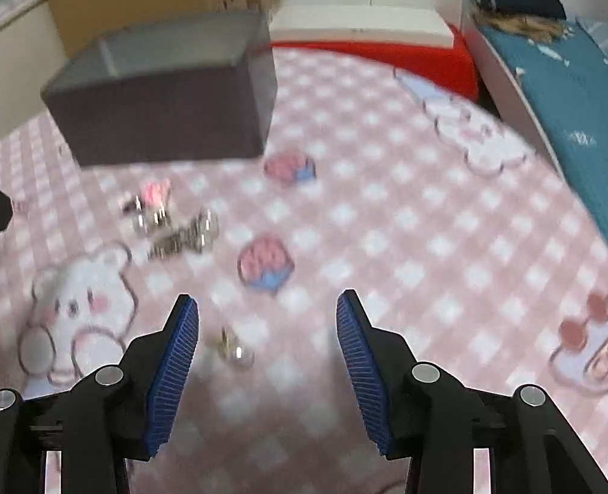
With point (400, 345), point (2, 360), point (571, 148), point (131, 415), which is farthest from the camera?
point (571, 148)

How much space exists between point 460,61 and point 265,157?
1.13m

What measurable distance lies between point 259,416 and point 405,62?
121.0 centimetres

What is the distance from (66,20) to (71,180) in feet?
2.75

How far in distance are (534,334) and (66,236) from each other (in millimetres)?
263

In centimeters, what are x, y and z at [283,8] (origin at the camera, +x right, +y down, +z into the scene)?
(-6.0, -92.8, 123.7)

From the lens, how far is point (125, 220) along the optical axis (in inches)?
7.92

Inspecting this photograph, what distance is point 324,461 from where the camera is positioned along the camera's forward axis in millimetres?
124

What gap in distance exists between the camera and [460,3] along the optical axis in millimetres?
1155

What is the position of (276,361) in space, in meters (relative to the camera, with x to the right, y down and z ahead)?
(-0.011, 0.048, 0.150)

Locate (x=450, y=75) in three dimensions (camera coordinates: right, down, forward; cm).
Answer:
(51.2, -56.4, 109.2)

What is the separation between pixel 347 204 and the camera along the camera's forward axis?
19.8 centimetres

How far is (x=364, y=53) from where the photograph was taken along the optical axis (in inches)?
42.41

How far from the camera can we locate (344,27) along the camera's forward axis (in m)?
1.07

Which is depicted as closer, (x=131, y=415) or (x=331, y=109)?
(x=131, y=415)

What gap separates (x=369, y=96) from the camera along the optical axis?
0.26 m

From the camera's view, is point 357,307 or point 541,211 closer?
point 357,307

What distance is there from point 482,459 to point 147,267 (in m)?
0.18

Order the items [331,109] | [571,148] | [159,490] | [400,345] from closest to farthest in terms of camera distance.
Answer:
[400,345] → [159,490] → [331,109] → [571,148]

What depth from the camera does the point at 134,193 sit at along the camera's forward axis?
0.21 m

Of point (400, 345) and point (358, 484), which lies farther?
point (358, 484)

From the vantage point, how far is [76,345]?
15.4 centimetres

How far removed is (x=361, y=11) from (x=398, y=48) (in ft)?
0.95
